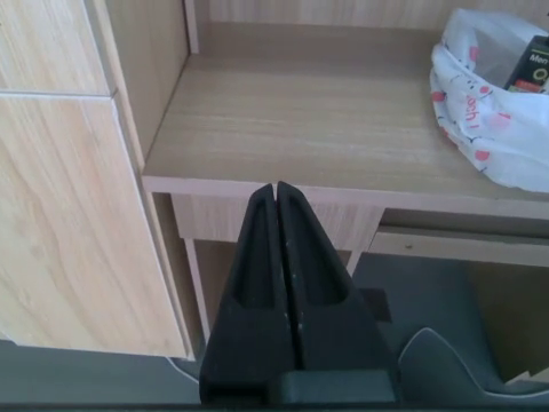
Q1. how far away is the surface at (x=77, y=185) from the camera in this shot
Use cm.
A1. The surface at (x=77, y=185) sits about 45 centimeters away.

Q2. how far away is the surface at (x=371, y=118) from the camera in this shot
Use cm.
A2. The surface at (x=371, y=118) sits about 55 centimeters away.

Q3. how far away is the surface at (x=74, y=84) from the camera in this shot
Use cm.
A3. The surface at (x=74, y=84) sits about 35 centimeters away.

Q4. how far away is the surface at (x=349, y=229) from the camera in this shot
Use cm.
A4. The surface at (x=349, y=229) sits about 53 centimeters away.

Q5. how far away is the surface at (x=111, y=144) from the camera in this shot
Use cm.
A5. The surface at (x=111, y=144) sits about 41 centimeters away.

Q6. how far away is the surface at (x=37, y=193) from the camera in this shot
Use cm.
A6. The surface at (x=37, y=193) sits about 46 centimeters away.

